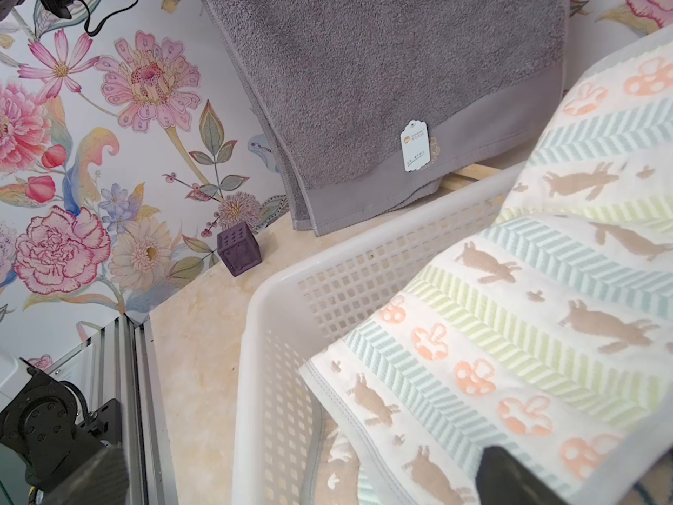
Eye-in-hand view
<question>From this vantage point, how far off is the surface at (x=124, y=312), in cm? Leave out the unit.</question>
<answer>66.1</answer>
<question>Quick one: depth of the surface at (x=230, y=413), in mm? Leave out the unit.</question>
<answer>396</answer>
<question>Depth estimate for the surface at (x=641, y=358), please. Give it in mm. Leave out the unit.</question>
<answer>192</answer>
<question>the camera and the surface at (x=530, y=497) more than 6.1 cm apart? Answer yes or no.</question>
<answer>Yes</answer>
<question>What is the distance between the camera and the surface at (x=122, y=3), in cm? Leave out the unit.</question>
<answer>51.5</answer>
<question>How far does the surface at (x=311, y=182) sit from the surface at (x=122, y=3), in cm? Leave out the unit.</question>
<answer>36.7</answer>
